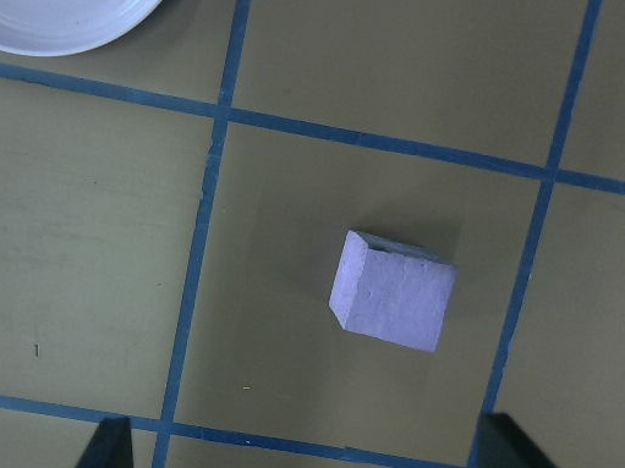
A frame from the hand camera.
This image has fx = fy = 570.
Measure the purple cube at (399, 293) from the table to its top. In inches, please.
2.3 inches

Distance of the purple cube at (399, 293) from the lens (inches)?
14.0 inches

